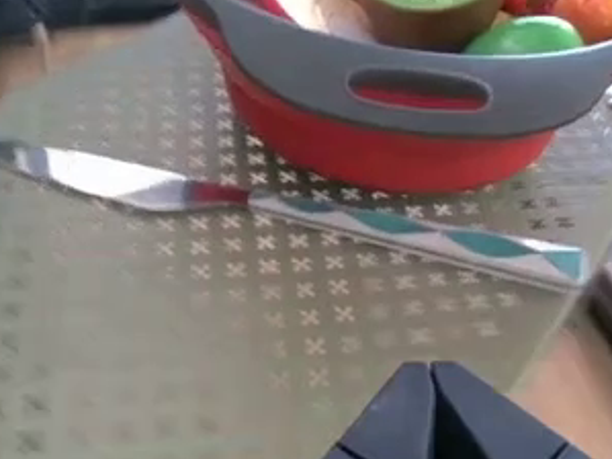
(1) For this image, determine the depth of point x=52, y=80. Give it in cm.
Solution: roughly 29.3 centimeters
(2) For this image, determine the depth of point x=301, y=425. Give it in cm.
Solution: roughly 18.5 centimeters
(3) For this image, determine the depth of the silver knife @ x=260, y=201. Give it in cm.
Solution: roughly 24.1 centimeters
(4) For this image, determine the depth of point x=363, y=359. Give it in cm.
Solution: roughly 20.1 centimeters
